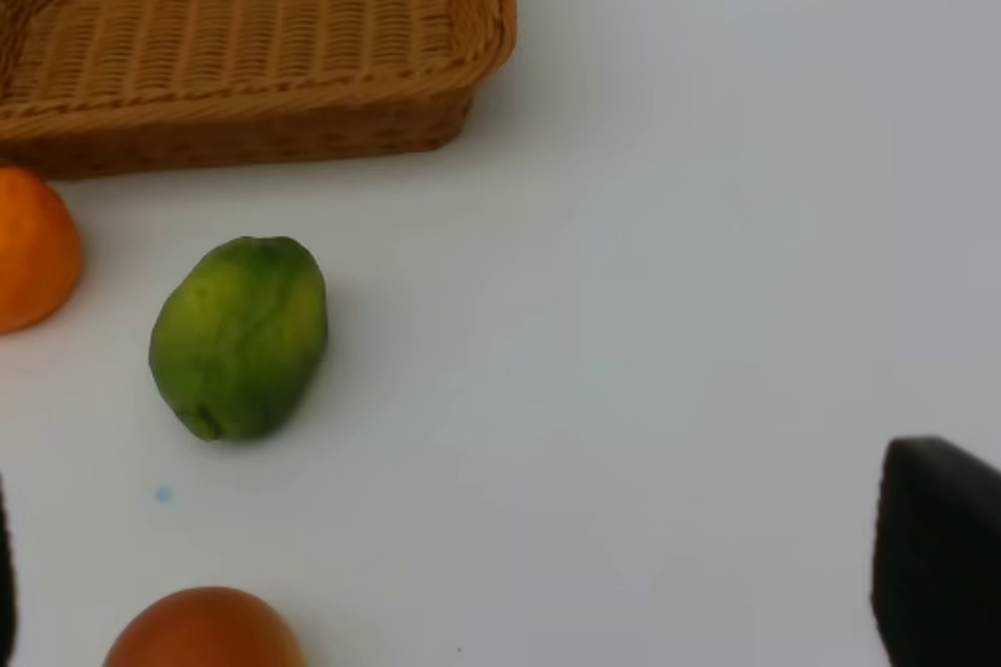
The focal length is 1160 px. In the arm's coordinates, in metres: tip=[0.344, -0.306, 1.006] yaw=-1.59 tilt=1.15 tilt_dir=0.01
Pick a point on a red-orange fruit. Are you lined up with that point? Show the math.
Red-orange fruit: at (201, 629)
Going straight down, the gripper lands: below the image
Error right in the image ~ -0.073 m
Error up in the image ~ 0.090 m
Image right, in the arm's axes = (cos(yaw), sin(yaw)) = (cos(-1.59), sin(-1.59)) = (-0.019, -1.000)
Image up, in the arm's axes = (-sin(yaw), cos(yaw)) = (1.000, -0.019)
Move = error right * image right + error up * image up = -0.073 * (-0.019, -1.000) + 0.090 * (1.000, -0.019) = (0.091, 0.071) m
New position = tip + move = (0.344, -0.306) + (0.091, 0.071) = (0.435, -0.235) m
Length of the move = sqrt(0.091**2 + 0.071**2) = 0.115 m
Lined up (within 0.02 m)? 0.115 >= 0.02, so no
